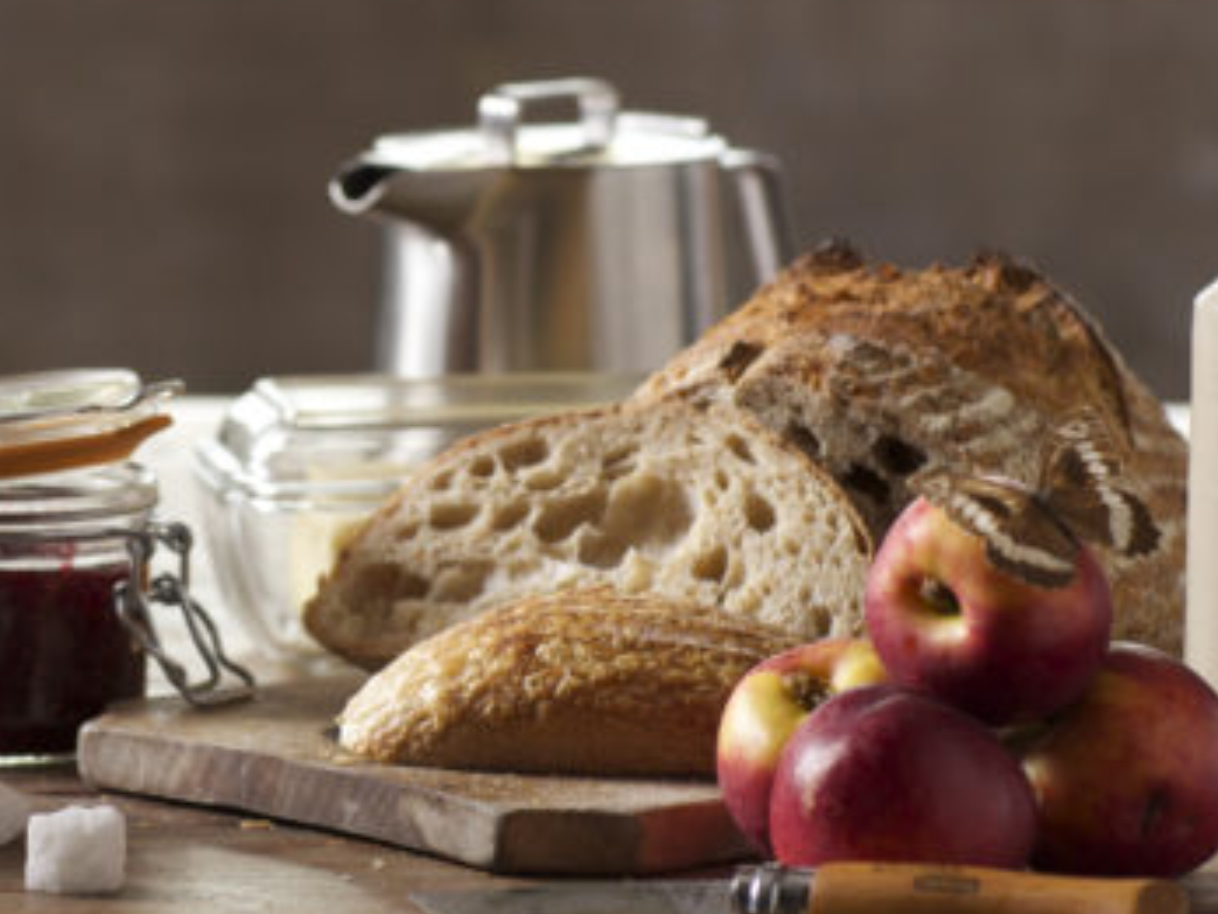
Query: Report the depth value at the loaf of bread near (603, 530).
Result: 1.41 metres.
